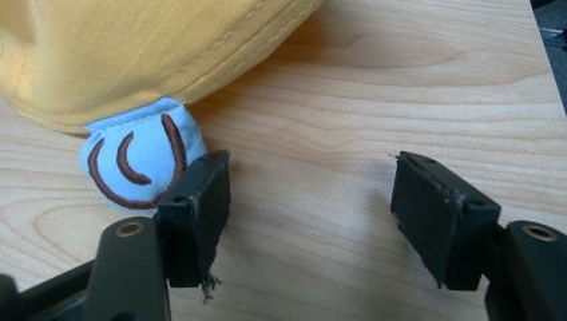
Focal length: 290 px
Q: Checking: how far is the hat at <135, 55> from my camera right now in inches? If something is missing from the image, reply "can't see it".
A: I'd say 3.0in.
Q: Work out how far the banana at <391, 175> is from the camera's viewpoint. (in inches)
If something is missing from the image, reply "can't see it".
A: can't see it
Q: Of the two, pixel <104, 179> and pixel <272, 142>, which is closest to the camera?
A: Pixel <104, 179> is the nearer one.
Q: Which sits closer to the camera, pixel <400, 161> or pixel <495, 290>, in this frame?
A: The nearer one is pixel <495, 290>.
